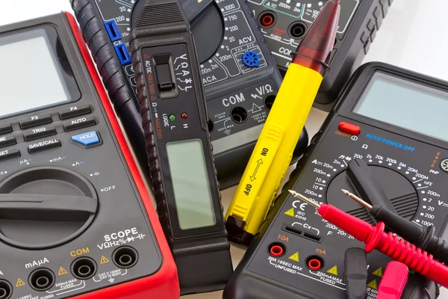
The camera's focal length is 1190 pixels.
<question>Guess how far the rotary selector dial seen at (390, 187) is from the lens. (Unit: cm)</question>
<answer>57.9 centimeters</answer>
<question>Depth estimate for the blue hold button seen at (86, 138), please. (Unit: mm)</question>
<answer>570 millimeters</answer>
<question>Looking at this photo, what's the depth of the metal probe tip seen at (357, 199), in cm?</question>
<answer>53.5 centimeters</answer>
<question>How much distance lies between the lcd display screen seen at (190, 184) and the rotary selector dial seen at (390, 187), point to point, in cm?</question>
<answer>9.9 centimeters</answer>
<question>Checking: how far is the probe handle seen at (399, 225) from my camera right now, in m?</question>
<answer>0.541 meters</answer>
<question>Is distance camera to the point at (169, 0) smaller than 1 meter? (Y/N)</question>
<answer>Y</answer>
